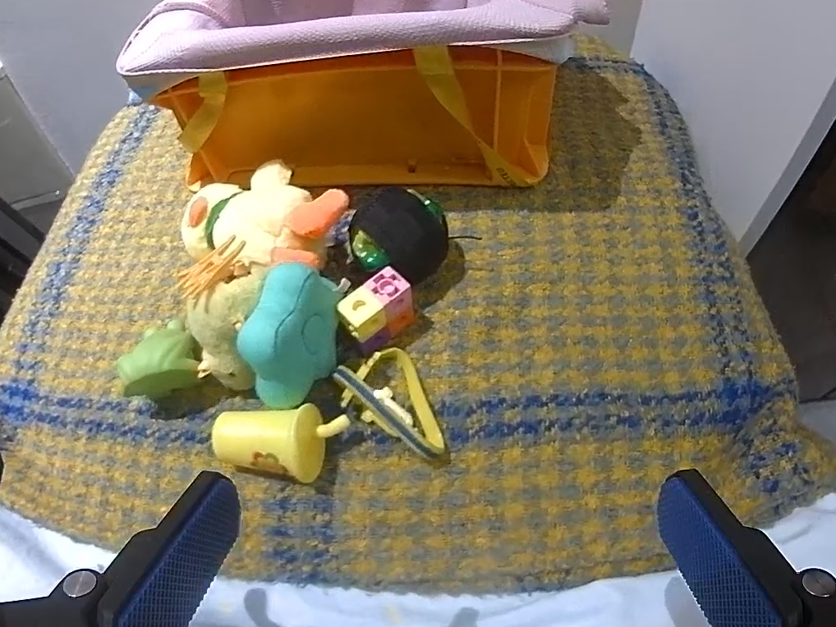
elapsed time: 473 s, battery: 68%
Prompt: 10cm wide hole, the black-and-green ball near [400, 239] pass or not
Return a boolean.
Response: true

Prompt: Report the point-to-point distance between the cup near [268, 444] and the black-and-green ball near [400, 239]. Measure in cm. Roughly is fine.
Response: 13cm

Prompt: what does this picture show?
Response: it shows a gripper facing a bunch of colourful toys on a checked blanket, with an orange and pink container behind them.

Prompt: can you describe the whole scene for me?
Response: a small pile of toys sits on a yellow, grey and blue checked woven blanket, including soft plush toys, a colourful cube, a dark round object and a yellow cup-shaped toy. behind them is an orange container with a pale pink padded top and yellow straps. two dark gripper fingers with blue textured pads show at the bottom corners.

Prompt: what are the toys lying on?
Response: the toys are lying on a checked woven blanket.

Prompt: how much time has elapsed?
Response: 473 s

